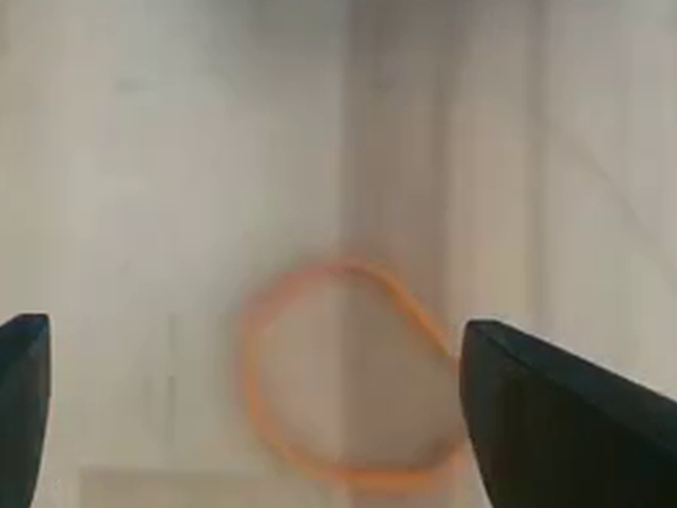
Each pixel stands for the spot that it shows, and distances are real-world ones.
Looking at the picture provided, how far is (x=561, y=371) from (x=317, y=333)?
0.130 metres

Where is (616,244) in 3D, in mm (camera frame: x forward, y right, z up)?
(230, 69, 3)

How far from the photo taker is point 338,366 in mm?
219

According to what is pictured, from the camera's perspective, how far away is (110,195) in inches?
8.48

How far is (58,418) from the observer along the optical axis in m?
0.209

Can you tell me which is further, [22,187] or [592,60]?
[592,60]

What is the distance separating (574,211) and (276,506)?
0.351 ft

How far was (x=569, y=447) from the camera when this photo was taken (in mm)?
87

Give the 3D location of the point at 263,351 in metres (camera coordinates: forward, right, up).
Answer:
(0.217, -0.020, -0.025)

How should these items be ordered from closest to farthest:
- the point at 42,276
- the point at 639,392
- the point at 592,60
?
the point at 639,392 → the point at 42,276 → the point at 592,60

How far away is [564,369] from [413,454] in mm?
131

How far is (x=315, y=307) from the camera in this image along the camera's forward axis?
21.9 cm

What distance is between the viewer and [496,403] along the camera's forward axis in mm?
101

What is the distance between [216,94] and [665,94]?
117 mm

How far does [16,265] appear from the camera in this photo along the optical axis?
21.1 cm

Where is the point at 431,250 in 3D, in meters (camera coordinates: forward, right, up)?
(0.224, 0.023, 0.001)

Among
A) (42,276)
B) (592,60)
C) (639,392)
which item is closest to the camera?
(639,392)

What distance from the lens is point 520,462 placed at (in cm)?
9.6

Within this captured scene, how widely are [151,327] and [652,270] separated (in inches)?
5.04

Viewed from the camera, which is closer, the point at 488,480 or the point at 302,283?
the point at 488,480

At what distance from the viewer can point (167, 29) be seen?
22.1 centimetres

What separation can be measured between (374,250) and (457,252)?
0.021 m
